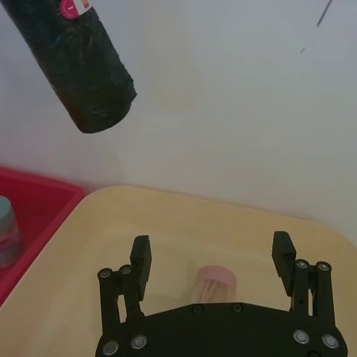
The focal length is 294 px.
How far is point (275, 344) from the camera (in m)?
0.096
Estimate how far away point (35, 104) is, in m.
0.355
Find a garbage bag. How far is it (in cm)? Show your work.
Position in the image: (79, 67)
Opposite edges: (43, 71), (106, 32)
Size in pixels = √((106 - 43)² + (71 - 32)²) = 74 px
Actual size ≈ 4.2 cm
Distance from the camera = focal length × actual size / size in pixels = 294 × 4.2 / 74 = 16.7 cm
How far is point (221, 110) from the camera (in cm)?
31.7
